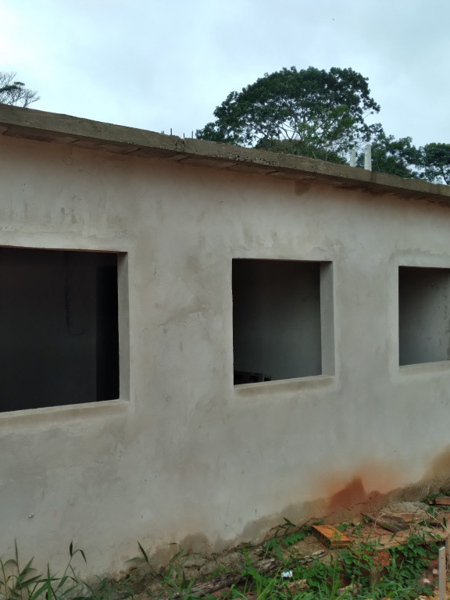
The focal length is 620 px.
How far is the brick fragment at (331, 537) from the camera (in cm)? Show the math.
Edges: (313, 524), (346, 546)
Actual size ≈ 31.4 cm
Size in the image = √((346 - 313)² + (546 - 524)²) = 40 px
Distance = focal length × actual size / size in the image = 620 × 31.4 / 40 = 486.7 cm
